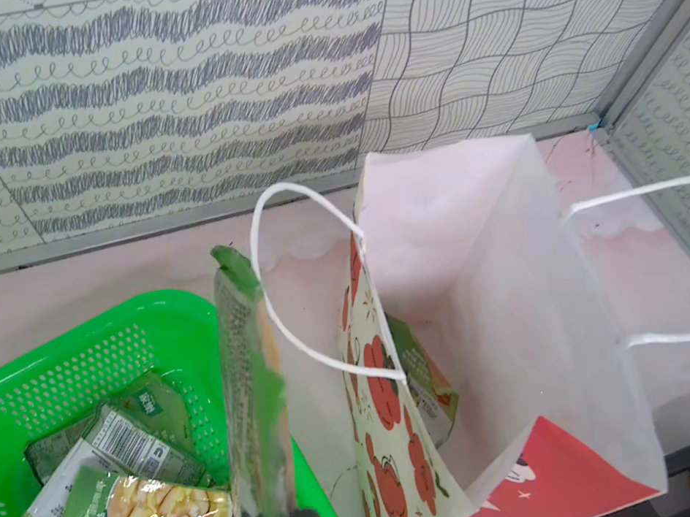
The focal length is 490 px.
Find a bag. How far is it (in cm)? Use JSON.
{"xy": [467, 246], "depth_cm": 42.0}
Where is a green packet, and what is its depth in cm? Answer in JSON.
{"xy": [116, 507], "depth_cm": 38.6}
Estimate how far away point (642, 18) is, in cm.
61.2
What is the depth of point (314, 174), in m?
0.652
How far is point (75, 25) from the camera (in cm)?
41.2
